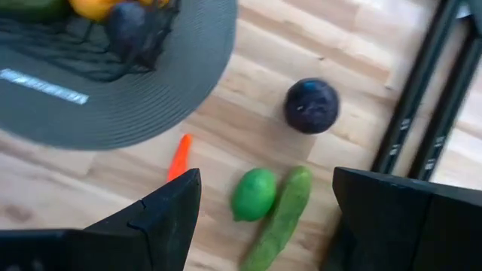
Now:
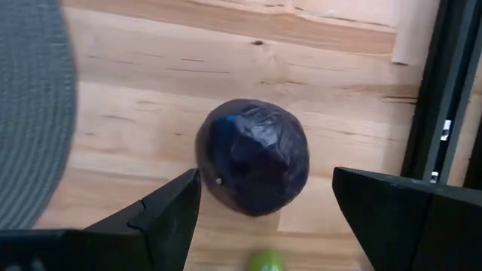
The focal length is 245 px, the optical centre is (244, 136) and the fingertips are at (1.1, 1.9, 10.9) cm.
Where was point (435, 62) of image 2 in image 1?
[405, 91]
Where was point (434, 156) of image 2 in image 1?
[396, 137]
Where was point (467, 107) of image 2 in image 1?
[418, 119]
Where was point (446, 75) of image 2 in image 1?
[409, 97]
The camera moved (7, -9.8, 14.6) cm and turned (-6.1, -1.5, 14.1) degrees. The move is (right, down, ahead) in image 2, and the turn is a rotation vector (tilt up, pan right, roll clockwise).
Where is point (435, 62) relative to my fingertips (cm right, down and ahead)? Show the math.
In image 1: (405, 91)
Lens distortion: small
Without the rotation = (405, 91) rotated by (6.1, 1.5, -14.1) degrees = (400, 21)
Shift in y = 21 - 62 = -41 px
Pixels from centre = 21 - 136 = -115 px
Depth = (focal length * move down - pixels from centre * move ahead) / shift = (245 * (-9.8) - (-115) * 14.6) / (-41) = (-2401 - (-1679)) / (-41) = -722 / (-41) = 17.6 cm
Right of the camera: about 13.9 cm
Down from the camera: about -5.3 cm
Offset = (right, down, depth) - fingertips = (13.9, -5.3, 17.6) - (1.1, 1.9, 10.9) = (12.8, -7.2, 6.7) cm
Would the fingertips close on that exact spot? no
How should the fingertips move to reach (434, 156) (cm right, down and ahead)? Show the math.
In image 1: (396, 137)
Lens distortion: small
Without the rotation = (396, 137) rotated by (6.1, 1.5, -14.1) degrees = (399, 72)
Shift in y = 72 - 156 = -84 px
Pixels from centre = 72 - 136 = -64 px
Depth = (focal length * move down - pixels from centre * move ahead) / shift = (245 * (-9.8) - (-64) * 14.6) / (-84) = (-2401 - (-934.4)) / (-84) = -1466.6 / (-84) = 17.5 cm
Right of the camera: about 13.8 cm
Down from the camera: about 1.5 cm
Offset = (right, down, depth) - fingertips = (13.8, 1.5, 17.5) - (1.1, 1.9, 10.9) = (12.7, -0.4, 6.6) cm
Would the fingertips close on that exact spot? no
